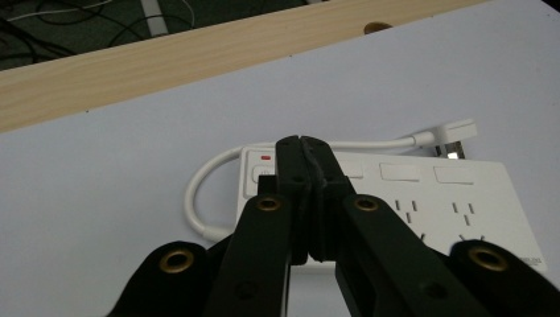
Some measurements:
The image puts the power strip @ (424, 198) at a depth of 0.209 meters.
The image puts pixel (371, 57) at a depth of 0.314 meters.
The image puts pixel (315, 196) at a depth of 0.083 meters.
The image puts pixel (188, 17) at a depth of 1.270 meters.
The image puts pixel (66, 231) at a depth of 0.199 meters.
